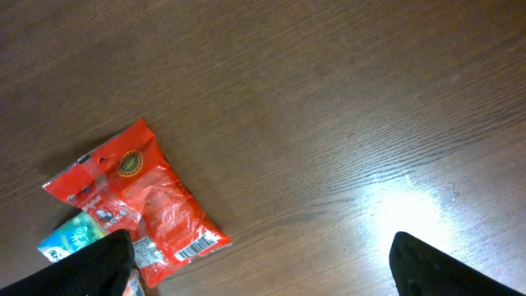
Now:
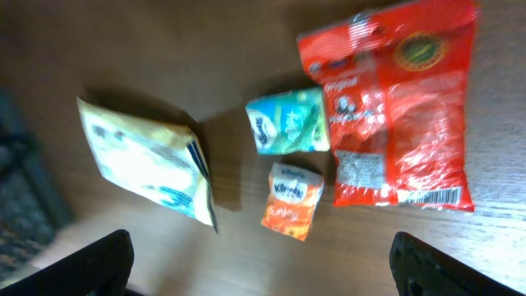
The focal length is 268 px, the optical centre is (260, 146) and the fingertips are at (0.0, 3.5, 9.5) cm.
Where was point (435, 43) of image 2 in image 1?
[137, 154]
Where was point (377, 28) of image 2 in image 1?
[101, 158]
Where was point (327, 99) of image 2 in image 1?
[92, 215]
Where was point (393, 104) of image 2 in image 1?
[131, 201]
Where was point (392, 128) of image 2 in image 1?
[144, 215]
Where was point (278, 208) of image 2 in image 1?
out of view
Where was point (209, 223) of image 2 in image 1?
out of view
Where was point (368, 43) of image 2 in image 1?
[99, 170]
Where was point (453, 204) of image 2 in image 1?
[214, 244]
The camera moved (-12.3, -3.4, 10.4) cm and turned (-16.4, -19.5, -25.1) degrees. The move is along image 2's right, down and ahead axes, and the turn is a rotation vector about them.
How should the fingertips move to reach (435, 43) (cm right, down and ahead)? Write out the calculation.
Match in image 1: (137, 154)
Lens distortion: small
Corrected for the turn = (137, 154) rotated by (16.4, 19.5, 25.1) degrees = (254, 47)
Parallax in x = 254 - 435 = -181 px
Pixels from centre = 254 - 260 = -6 px
Depth = (focal length · move right - pixels from centre · move ahead) / parallax = (268 · (-12.3) - (-6) · 10.4) / (-181) = (-3296.4 - (-62.4)) / (-181) = -3234 / (-181) = 17.9 cm
Right of the camera ≈ 11.8 cm
Down from the camera ≈ -7.0 cm
Offset = (right, down, depth) - fingertips = (11.8, -7.0, 17.9) - (0.0, 3.5, 9.5) = (11.8, -10.5, 8.4) cm
If I closed now, would that point be between the fingertips? no
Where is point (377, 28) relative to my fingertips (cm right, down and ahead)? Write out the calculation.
Match in image 1: (101, 158)
Lens distortion: small
Corrected for the turn = (101, 158) rotated by (16.4, 19.5, 25.1) degrees = (225, 39)
Parallax in x = 225 - 377 = -152 px
Pixels from centre = 225 - 260 = -35 px
Depth = (focal length · move right - pixels from centre · move ahead) / parallax = (268 · (-12.3) - (-35) · 10.4) / (-152) = (-3296.4 - (-364)) / (-152) = -2932.4 / (-152) = 19.3 cm
Right of the camera = (x - centre x) · depth / focal length = (377 - 260) · 19.3 / 268 = 8.4 cm
Down from the camera = (y - centre y) · depth / focal length = (28 - 146) · 19.3 / 268 = -8.5 cm
Offset = (right, down, depth) - fingertips = (8.4, -8.5, 19.3) - (0.0, 3.5, 9.5) = (8.4, -12.0, 9.8) cm
If I closed now, would that point be between the fingertips? no
